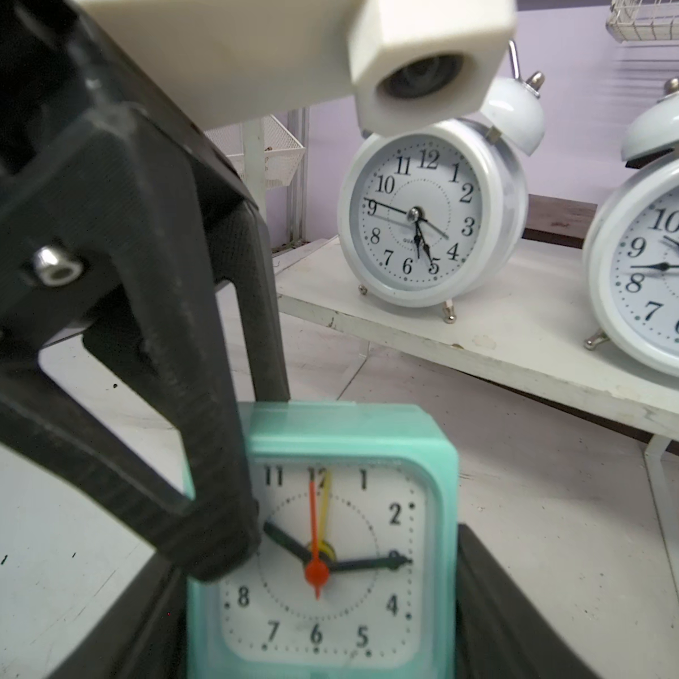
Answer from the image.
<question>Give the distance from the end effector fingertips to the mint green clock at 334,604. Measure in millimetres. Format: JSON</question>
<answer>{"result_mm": 17}</answer>
